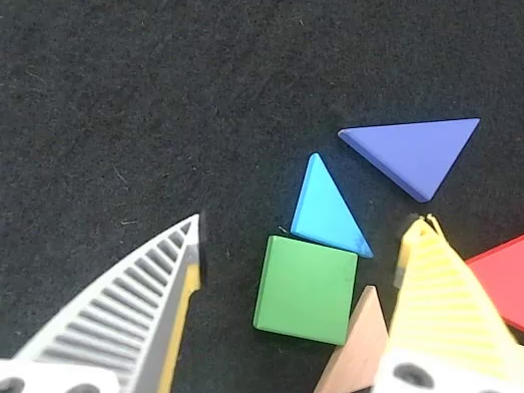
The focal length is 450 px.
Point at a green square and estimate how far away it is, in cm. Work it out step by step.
Pixel: (304, 302)
Edges: (260, 281), (351, 298)
Span in the image = √((351 − 260)² + (298 − 281)²) = 93 px
True span ≈ 3.6 cm
Distance = focal length × true span / span in the image = 450 × 3.6 / 93 = 17.4 cm
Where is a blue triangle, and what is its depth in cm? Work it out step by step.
Pixel: (324, 220)
Edges: (291, 233), (345, 203)
Span in the image = √((345 − 291)² + (233 − 203)²) = 62 px
True span ≈ 2.5 cm
Distance = focal length × true span / span in the image = 450 × 2.5 / 62 = 18.1 cm
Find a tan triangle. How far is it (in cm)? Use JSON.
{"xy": [353, 365], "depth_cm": 17.2}
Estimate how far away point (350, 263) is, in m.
0.18
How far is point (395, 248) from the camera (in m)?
0.19
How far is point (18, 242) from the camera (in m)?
0.17
